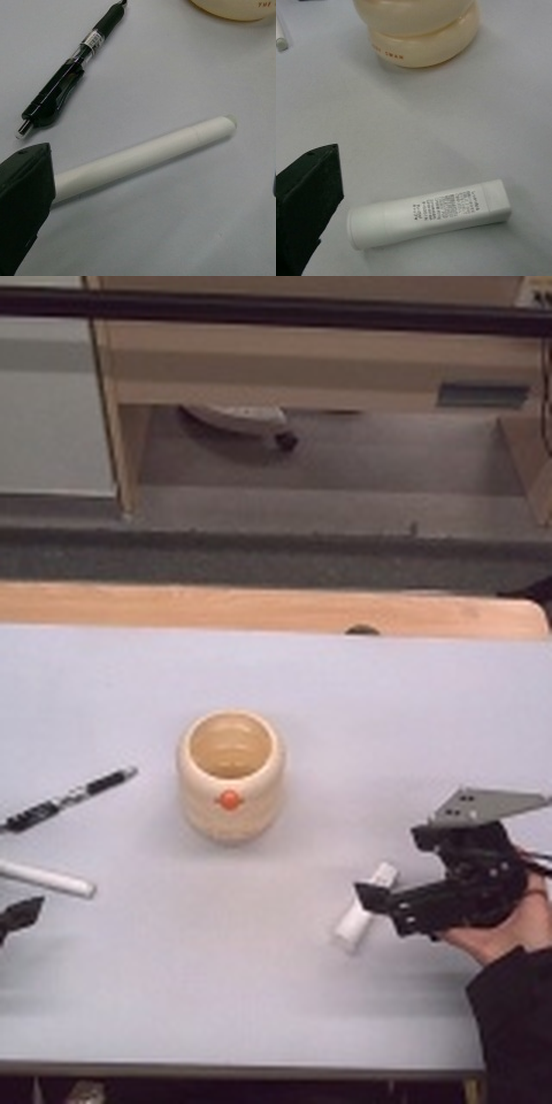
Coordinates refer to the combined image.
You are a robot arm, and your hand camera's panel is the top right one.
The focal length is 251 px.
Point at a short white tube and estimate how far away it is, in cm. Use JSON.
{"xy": [429, 213], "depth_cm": 13.6}
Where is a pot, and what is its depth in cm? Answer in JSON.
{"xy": [422, 30], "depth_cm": 18.5}
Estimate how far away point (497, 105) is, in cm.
18.8
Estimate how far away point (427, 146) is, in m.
0.180
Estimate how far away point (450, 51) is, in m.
0.207
